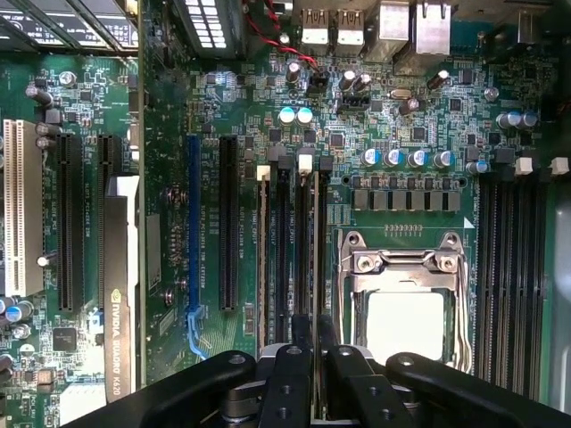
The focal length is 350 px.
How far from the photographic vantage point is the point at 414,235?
7.67 inches

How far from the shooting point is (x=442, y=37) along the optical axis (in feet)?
0.535

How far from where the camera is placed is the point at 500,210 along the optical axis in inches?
7.64

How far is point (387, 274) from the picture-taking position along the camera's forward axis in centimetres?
18.9

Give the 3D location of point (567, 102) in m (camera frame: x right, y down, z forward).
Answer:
(0.157, -0.064, 0.193)

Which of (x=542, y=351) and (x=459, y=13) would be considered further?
(x=542, y=351)

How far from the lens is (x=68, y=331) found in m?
0.185

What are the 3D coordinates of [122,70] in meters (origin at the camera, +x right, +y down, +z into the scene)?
(-0.085, -0.077, 0.183)

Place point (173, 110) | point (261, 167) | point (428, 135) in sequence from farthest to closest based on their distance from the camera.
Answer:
point (428, 135) → point (261, 167) → point (173, 110)

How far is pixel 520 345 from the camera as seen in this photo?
0.200 metres

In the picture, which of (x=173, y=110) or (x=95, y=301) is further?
(x=95, y=301)

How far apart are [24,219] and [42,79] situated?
0.073m

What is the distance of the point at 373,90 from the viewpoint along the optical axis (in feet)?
0.628

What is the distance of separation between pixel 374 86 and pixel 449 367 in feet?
0.484

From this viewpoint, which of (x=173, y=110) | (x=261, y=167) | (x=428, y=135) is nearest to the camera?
(x=173, y=110)

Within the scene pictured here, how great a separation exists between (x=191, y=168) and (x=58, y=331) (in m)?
0.111

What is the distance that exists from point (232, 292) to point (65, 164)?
0.106 meters

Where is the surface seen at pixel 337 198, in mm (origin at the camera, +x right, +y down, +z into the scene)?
(29, -11, 192)

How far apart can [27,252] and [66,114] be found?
7.3 centimetres

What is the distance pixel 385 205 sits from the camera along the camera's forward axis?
0.616 ft

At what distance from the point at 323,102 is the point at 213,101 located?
0.059m

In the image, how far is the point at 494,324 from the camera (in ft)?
0.653

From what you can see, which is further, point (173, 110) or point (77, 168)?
point (77, 168)
